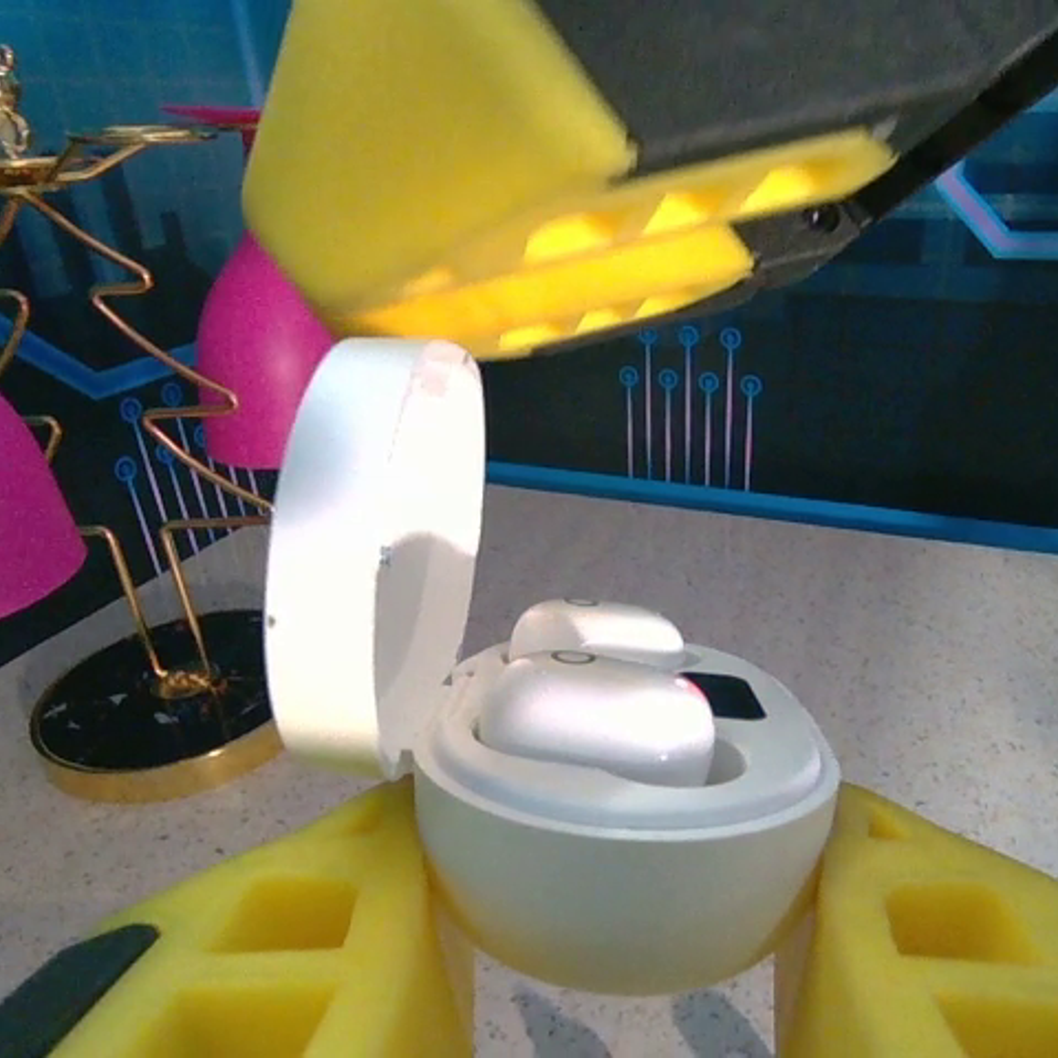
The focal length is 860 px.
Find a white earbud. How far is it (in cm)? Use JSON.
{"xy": [635, 721], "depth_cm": 7.0}
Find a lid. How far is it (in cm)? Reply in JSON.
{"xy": [375, 523], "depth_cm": 6.1}
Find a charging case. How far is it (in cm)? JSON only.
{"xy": [596, 880], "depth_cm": 6.3}
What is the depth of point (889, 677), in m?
0.49
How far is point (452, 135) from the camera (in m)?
0.07
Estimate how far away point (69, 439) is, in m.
0.57
